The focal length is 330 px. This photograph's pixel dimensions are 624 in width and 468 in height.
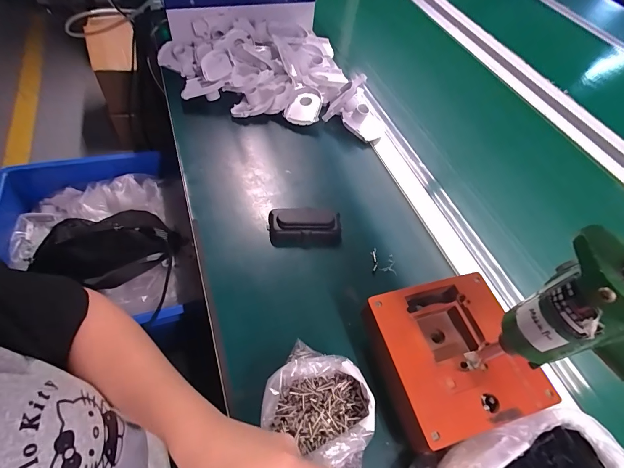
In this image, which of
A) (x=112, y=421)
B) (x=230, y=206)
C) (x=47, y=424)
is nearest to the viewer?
(x=47, y=424)

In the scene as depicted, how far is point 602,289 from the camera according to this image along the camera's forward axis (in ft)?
0.627

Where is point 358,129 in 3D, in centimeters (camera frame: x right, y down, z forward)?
(8.6, -19.5, 62.4)

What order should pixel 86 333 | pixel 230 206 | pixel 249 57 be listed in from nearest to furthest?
pixel 86 333 < pixel 230 206 < pixel 249 57

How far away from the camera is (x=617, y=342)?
0.212m

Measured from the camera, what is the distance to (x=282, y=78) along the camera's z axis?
25.17 inches

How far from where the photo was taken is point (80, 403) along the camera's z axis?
0.254 meters

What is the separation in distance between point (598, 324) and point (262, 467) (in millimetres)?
231

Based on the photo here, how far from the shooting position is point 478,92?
4.250ft

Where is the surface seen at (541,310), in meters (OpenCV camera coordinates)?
(0.158, 0.053, 0.237)

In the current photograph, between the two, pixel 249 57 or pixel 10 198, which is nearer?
pixel 249 57

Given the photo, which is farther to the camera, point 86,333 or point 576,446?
point 576,446

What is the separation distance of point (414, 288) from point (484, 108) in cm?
126.5

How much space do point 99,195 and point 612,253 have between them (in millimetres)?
823

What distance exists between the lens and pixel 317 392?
344 millimetres

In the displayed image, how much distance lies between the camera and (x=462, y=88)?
1.306 m

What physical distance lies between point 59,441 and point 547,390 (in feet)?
1.389

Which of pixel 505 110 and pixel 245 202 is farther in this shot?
pixel 505 110

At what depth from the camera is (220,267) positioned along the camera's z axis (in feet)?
1.518

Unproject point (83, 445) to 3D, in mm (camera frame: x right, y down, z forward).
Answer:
(-164, 151, 238)

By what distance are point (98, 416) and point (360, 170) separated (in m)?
0.489

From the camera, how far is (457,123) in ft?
4.701

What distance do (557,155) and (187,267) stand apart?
1.533 metres
